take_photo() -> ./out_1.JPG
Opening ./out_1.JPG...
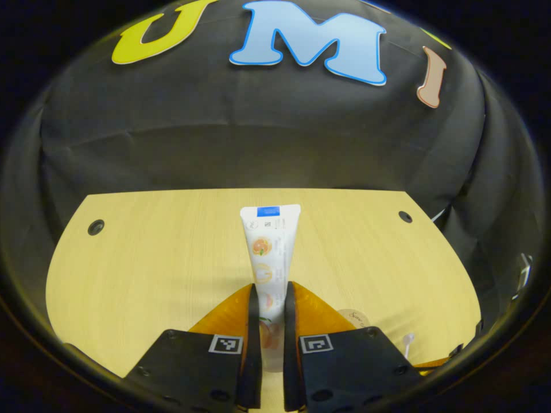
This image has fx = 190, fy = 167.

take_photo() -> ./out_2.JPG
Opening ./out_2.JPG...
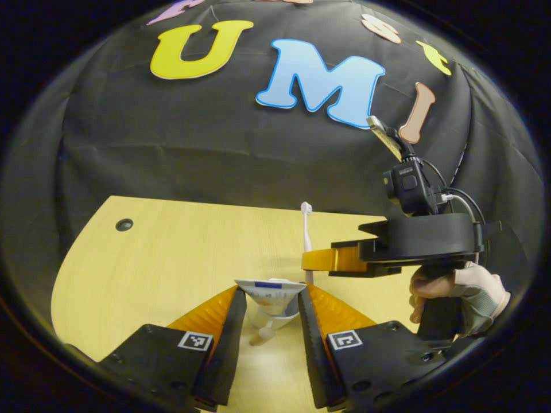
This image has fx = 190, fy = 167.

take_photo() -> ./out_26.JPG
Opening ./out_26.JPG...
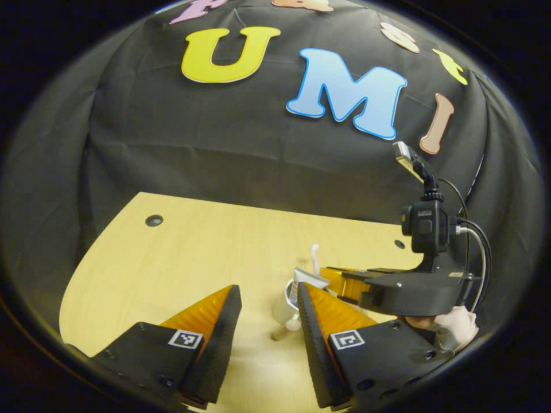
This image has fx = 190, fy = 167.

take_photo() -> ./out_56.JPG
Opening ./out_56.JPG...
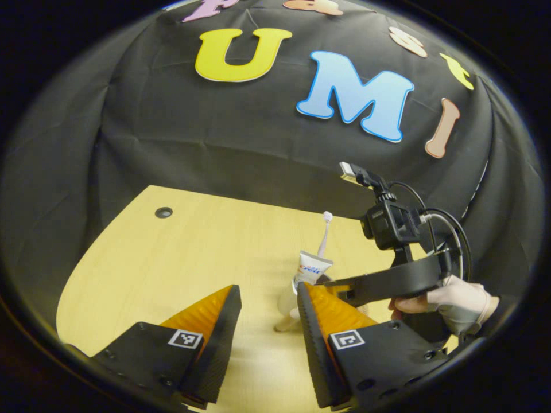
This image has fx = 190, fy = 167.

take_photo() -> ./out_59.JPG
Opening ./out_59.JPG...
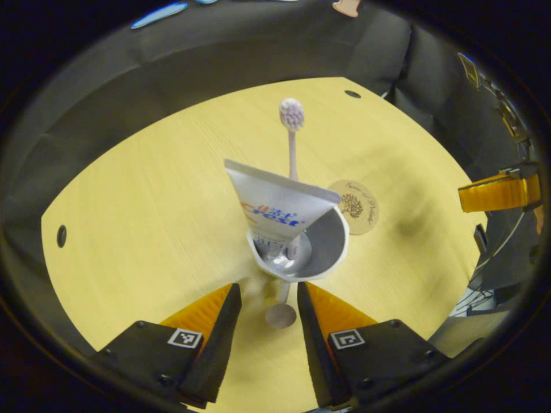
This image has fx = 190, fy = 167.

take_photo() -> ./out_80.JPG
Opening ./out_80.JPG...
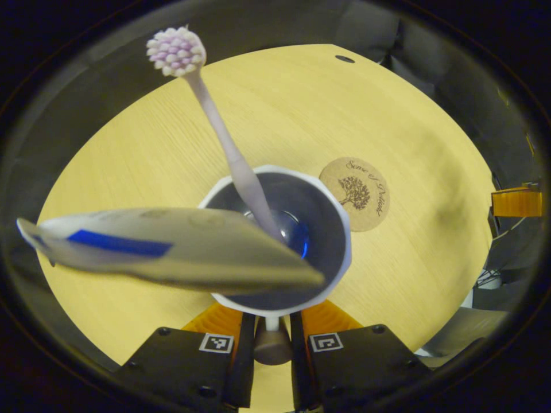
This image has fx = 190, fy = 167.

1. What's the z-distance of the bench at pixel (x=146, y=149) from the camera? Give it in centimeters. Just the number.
21.6
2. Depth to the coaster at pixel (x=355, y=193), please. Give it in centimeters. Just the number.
19.8
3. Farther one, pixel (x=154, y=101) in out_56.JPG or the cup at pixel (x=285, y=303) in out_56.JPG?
pixel (x=154, y=101) in out_56.JPG
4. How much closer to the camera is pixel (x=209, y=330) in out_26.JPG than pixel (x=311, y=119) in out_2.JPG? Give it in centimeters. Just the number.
44.8
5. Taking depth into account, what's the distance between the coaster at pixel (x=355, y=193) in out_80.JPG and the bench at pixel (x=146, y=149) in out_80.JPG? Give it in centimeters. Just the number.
30.6
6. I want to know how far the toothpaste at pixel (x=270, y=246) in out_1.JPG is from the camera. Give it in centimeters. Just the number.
10.0
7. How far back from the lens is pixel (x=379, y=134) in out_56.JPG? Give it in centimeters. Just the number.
54.1
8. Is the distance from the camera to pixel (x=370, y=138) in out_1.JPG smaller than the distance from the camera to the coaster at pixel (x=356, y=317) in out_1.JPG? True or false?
False.
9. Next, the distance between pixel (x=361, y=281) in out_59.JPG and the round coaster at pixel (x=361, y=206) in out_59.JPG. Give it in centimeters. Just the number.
12.1
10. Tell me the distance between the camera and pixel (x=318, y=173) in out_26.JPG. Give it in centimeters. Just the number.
63.4
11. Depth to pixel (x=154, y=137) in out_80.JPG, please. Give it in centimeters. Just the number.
22.1
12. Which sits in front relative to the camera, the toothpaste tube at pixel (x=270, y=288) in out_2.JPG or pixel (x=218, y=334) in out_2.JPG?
pixel (x=218, y=334) in out_2.JPG
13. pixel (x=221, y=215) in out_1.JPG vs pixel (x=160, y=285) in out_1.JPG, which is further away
pixel (x=221, y=215) in out_1.JPG
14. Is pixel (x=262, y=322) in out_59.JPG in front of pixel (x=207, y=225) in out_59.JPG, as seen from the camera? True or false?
True.
